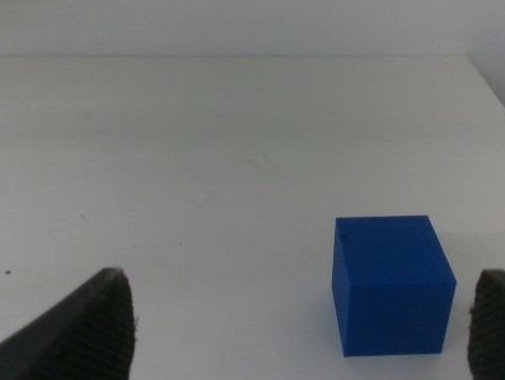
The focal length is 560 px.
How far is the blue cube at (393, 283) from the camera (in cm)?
27.6
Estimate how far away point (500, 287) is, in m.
0.105
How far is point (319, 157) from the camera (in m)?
0.447
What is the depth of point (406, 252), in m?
0.272
